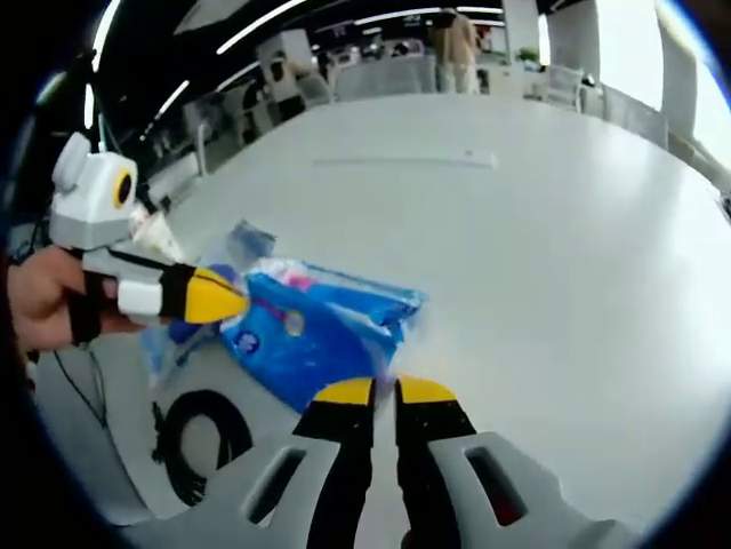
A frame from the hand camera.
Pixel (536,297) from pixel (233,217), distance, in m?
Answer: 0.400 m
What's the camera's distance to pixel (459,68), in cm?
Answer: 169.8 cm
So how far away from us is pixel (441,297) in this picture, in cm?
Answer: 17.1 cm
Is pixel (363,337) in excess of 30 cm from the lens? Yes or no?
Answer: no
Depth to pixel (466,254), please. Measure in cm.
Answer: 19.2 cm
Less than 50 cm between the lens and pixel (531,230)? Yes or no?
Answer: yes
